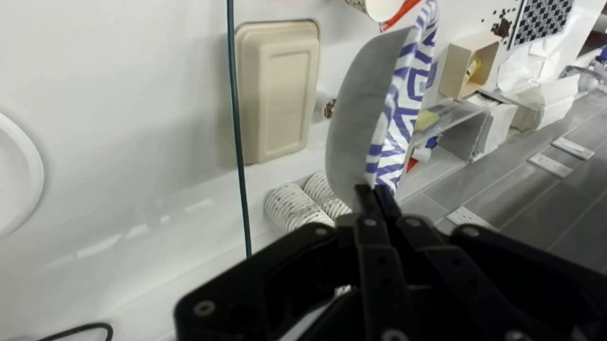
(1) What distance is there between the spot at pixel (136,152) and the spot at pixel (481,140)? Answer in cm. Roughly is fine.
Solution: 92
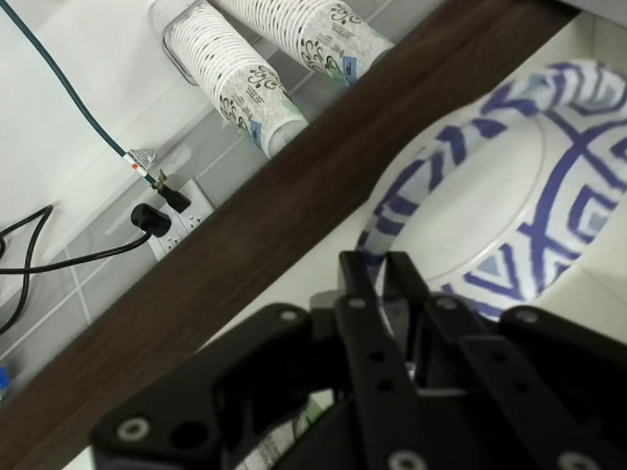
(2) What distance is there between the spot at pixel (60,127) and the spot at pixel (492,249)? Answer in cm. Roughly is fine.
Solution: 79
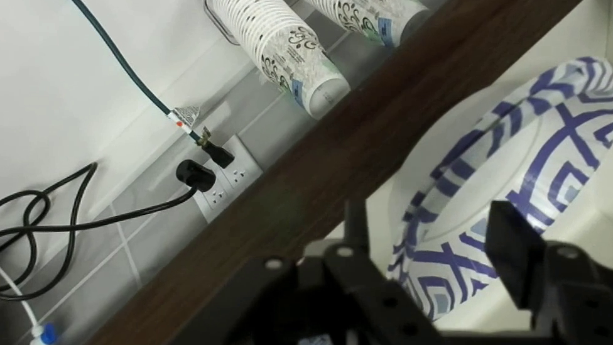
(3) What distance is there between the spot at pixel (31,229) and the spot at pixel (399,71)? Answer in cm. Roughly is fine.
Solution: 74
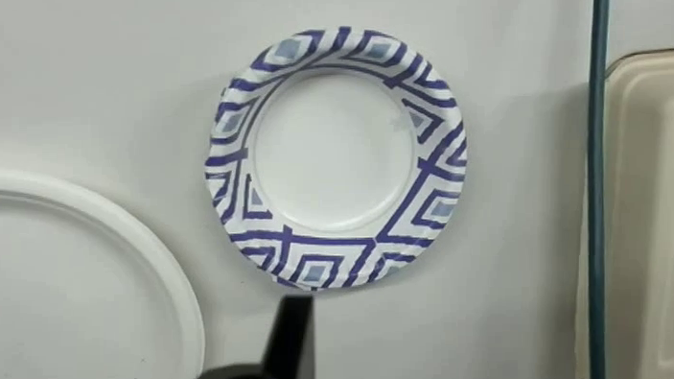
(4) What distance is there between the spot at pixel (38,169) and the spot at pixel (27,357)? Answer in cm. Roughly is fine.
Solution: 12
